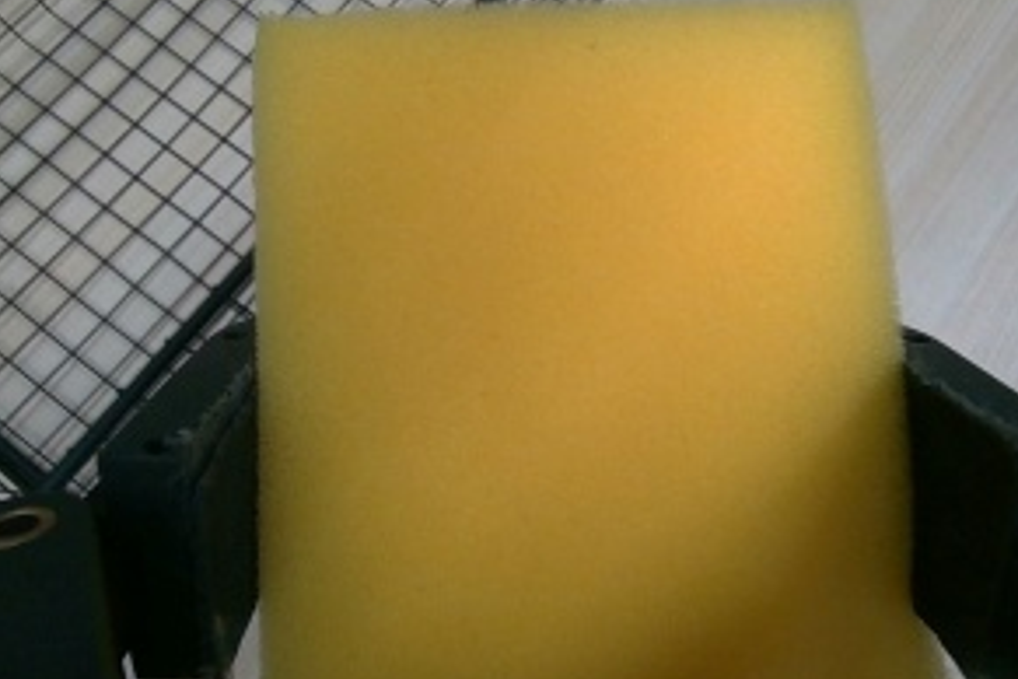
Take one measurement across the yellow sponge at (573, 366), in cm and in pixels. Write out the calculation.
Actual size ≈ 6.6 cm
Edge pixels: (262, 369), (902, 363)
Size in the image = sqrt((902 - 262)^2 + (369 - 363)^2) = 640 px
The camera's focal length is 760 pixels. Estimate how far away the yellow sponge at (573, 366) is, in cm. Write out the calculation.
Depth = focal length * actual size / size in the image = 760 * 6.6 / 640 = 7.8 cm
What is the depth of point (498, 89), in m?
0.077
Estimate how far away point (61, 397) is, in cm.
21.9
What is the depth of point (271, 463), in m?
0.077
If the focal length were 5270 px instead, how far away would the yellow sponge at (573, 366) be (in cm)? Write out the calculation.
Depth = focal length * actual size / size in the image = 5270 * 6.6 / 640 = 54.3 cm
